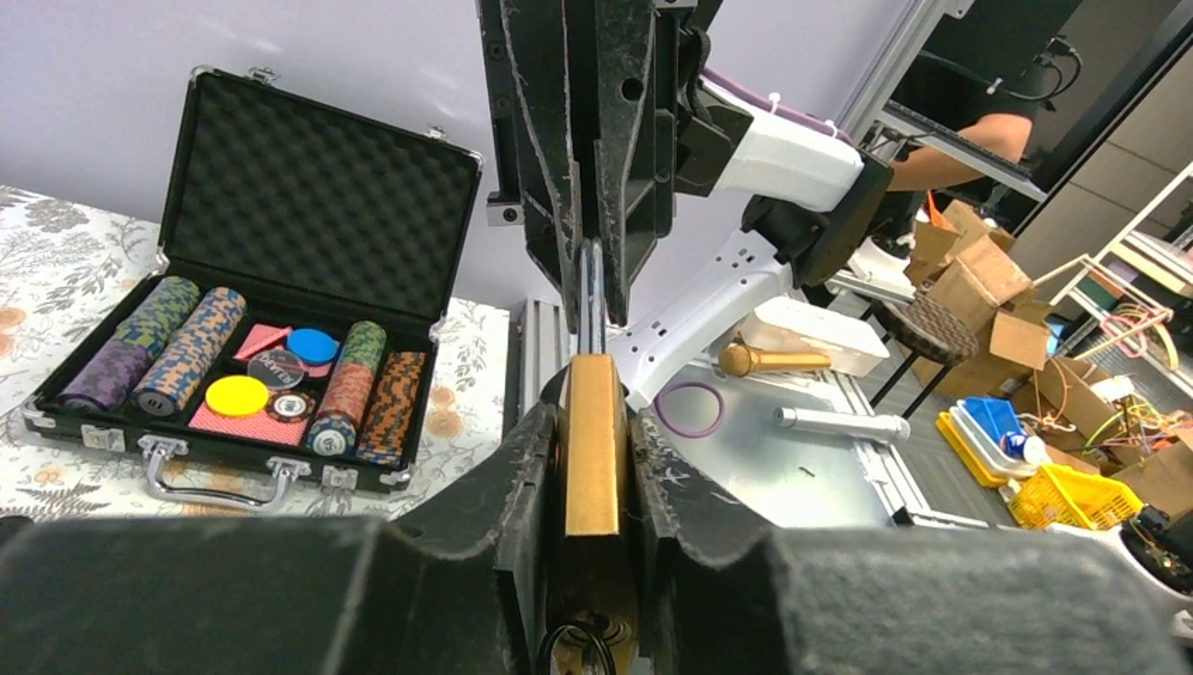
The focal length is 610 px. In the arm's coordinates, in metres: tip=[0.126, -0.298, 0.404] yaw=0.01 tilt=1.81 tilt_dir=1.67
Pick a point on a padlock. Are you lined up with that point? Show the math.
Padlock: pixel (592, 445)
Going straight down, the gripper lands: below the image
Gap right in the image ≈ -0.006 m
Gap up in the image ≈ -0.032 m, ignoring height (the point only appears above the landing spot because of the viewpoint)
Image right, in the arm's axes = (cos(yaw), sin(yaw)) = (cos(0.01), sin(0.01)) = (1.000, 0.010)
Image up, in the arm's axes = (-sin(yaw), cos(yaw)) = (-0.010, 1.000)
Move = gap right · image right + gap up · image up = -0.006 · (1.000, 0.010) + (-0.032) · (-0.010, 1.000) = (-0.006, -0.032) m
Target = tip + move = (0.126, -0.298) + (-0.006, -0.032) = (0.120, -0.330) m
Distance to move = √((-0.006)² + (-0.032)²) = 0.033 m
Lined up (within 0.02 m)? 0.033 ≥ 0.02, so no
